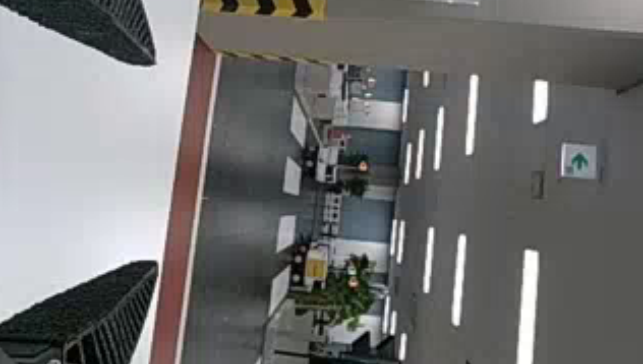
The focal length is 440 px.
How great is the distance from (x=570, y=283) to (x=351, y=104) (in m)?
7.848

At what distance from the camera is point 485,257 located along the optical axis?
536.3 centimetres

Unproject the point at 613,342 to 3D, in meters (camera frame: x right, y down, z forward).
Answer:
(1.795, 0.988, 2.724)

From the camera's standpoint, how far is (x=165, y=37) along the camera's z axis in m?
0.488

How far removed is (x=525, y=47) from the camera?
7.711 ft

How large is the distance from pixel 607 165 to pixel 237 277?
3.279 metres

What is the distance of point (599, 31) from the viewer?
2.065 meters

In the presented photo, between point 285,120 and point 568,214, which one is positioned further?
point 285,120

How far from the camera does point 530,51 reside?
2403 millimetres

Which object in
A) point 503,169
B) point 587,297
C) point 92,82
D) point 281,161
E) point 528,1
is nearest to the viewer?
point 92,82

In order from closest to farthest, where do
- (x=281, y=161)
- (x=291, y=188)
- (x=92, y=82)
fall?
(x=92, y=82) < (x=281, y=161) < (x=291, y=188)

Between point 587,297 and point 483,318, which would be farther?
point 483,318

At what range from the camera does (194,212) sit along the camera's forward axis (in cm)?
301.0

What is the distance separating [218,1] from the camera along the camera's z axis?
2224 mm

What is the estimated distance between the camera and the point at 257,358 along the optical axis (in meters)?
5.776

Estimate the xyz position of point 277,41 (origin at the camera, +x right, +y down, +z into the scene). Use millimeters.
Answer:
(-266, -852, 2642)

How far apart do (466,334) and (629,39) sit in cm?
452.8

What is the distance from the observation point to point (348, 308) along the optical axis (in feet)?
29.310

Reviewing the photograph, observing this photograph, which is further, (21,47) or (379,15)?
(379,15)

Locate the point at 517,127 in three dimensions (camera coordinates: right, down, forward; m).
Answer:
(2.091, -0.588, 4.649)

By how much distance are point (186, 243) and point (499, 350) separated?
3.440 m

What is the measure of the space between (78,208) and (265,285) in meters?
5.758

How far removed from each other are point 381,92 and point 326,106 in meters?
2.862
